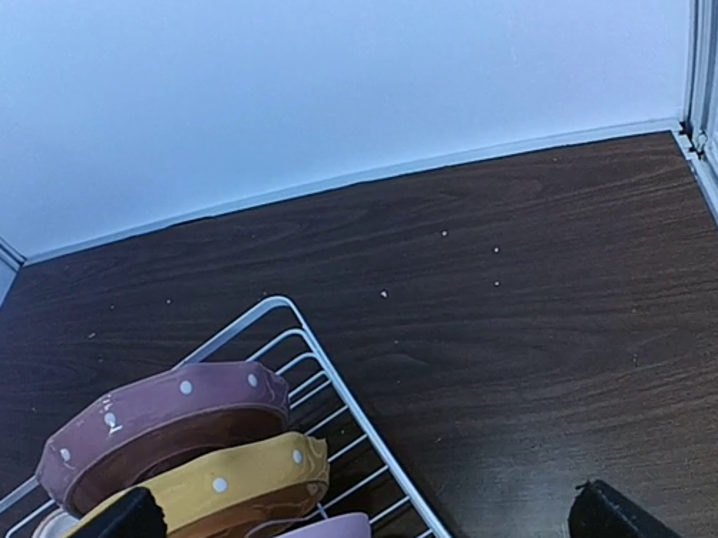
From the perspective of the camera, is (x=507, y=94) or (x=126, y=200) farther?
(x=126, y=200)

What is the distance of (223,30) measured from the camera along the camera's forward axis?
453mm

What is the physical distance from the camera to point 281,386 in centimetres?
31.6

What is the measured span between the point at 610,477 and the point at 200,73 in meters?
0.55

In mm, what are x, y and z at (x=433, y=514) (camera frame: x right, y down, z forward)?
(53, 177, 317)

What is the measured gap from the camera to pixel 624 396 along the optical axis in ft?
1.04

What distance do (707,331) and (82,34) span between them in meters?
0.70

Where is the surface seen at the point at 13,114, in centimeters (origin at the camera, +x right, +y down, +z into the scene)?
(-50.0, -22.1, 55.2)

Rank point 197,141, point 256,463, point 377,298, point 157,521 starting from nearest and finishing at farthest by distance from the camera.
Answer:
point 157,521 < point 256,463 < point 377,298 < point 197,141

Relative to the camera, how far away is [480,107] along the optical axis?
0.50 metres

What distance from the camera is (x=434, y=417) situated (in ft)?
1.21

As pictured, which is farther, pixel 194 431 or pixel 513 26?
pixel 513 26

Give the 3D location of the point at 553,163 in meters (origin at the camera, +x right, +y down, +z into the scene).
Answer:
(0.206, -0.111, 0.477)

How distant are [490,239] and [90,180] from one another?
1.894ft

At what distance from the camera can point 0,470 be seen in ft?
1.66

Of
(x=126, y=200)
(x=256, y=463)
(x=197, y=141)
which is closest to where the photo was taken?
(x=256, y=463)

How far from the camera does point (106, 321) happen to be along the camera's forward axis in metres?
0.59

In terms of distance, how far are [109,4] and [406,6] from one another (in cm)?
32.2

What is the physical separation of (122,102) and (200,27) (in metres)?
0.16

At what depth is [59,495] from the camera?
9.17 inches

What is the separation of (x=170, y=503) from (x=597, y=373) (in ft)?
1.01

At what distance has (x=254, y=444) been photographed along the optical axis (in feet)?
0.76

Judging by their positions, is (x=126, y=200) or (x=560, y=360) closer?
(x=560, y=360)
